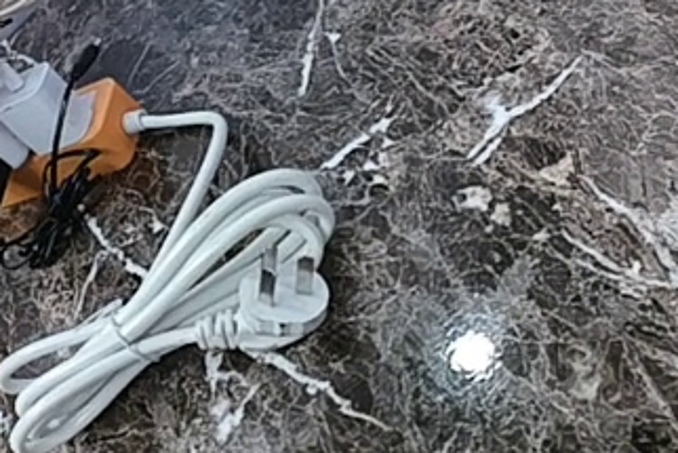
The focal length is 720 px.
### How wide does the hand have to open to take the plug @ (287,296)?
Approximately 0.035 m

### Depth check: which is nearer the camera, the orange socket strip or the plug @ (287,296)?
The plug

